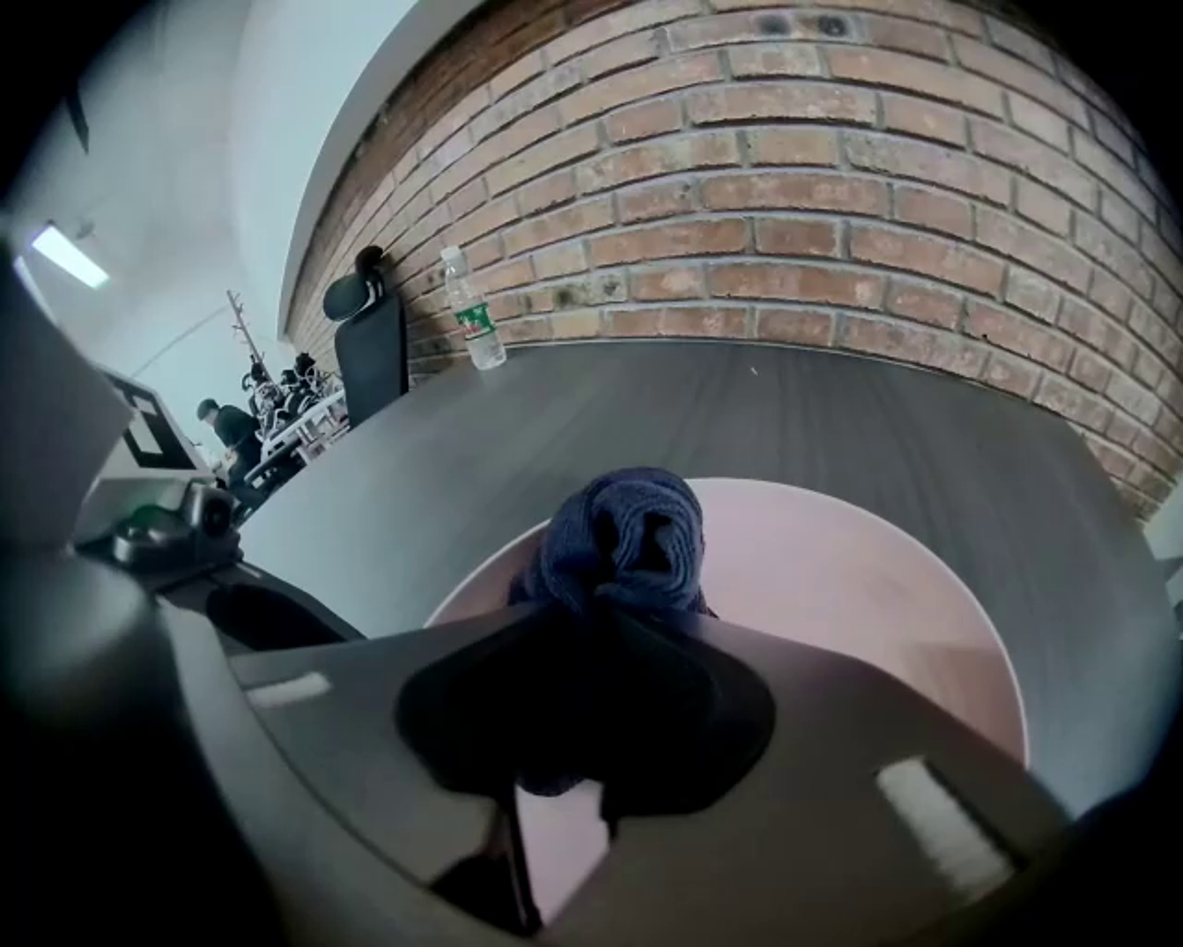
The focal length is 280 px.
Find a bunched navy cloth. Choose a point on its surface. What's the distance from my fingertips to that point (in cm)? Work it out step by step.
Where the fingertips would meet: at (574, 591), depth: about 10.7 cm
Bunched navy cloth: at (629, 526), depth: about 10.1 cm
Ahead = object depth - fingertip depth = 10.1 - 10.7 = -0.6 cm
Right of the fingertips: about 2.1 cm
Down from the fingertips: about -2.9 cm
Total distance = sqrt(ahead^2 + right^2 + down^2) = sqrt((-0.6)^2 + 2.1^2 + (-2.9)^2) = 3.6 cm
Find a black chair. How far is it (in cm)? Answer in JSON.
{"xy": [368, 330], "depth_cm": 63.4}
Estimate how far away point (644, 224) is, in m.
0.325
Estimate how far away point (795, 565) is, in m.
0.103
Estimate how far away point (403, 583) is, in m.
0.168
